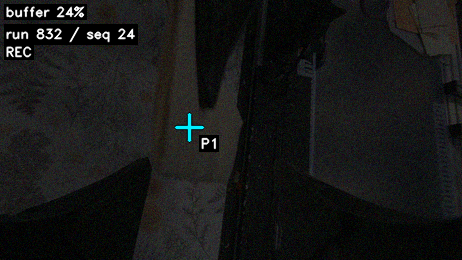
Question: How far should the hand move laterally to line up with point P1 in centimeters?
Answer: left by 0.8

